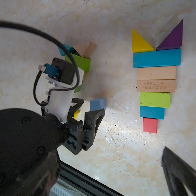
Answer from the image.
Input: What's the grasp width for the red cube at <150, 125> (centimeters)? Answer in JSON.
Output: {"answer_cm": 3.0}
Input: Measure the straight-line distance from the teal bar at <157, 58> to the short teal block at <151, 112>. [centimeters] Answer in JSON.
Output: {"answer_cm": 10.7}
Input: how far away is the red cube at <150, 125> from the purple wedge at <173, 36>
[centimeters] Answer in JSON.
Output: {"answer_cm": 16.9}
